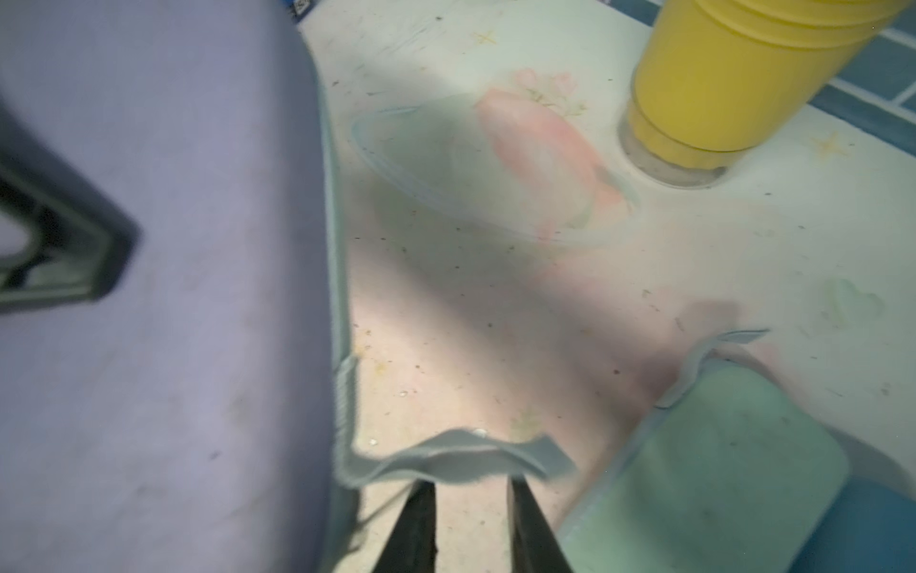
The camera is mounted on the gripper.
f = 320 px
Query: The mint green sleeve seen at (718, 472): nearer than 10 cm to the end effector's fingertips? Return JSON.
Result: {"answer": false}
